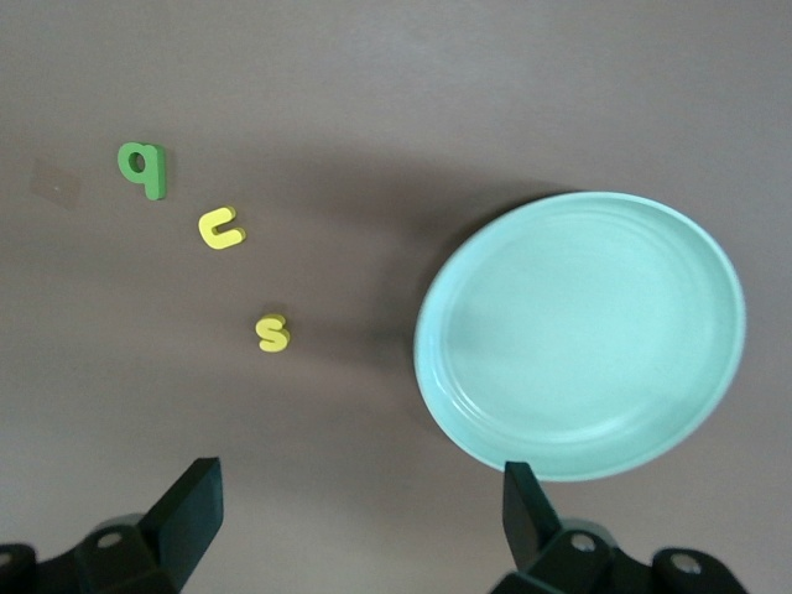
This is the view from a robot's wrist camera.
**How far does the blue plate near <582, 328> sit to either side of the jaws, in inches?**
From here, 5.2 in right.

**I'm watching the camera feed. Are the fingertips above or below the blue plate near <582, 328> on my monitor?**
The fingertips appear below the blue plate near <582, 328> in the photo.

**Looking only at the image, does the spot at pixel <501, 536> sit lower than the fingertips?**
Yes.

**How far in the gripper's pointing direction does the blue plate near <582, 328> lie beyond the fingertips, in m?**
0.152 m or so.

